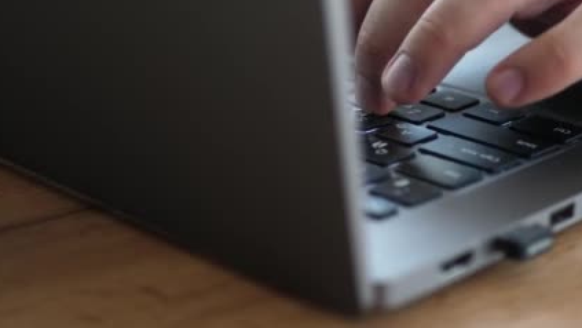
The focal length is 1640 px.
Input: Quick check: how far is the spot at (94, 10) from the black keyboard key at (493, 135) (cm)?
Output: 16 centimeters.
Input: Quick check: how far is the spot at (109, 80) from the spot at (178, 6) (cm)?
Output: 5 centimeters.
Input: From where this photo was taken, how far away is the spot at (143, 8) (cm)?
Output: 50 centimeters.
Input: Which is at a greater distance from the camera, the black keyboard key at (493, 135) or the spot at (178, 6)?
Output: The black keyboard key at (493, 135).
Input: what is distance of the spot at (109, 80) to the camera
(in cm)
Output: 52 centimeters.
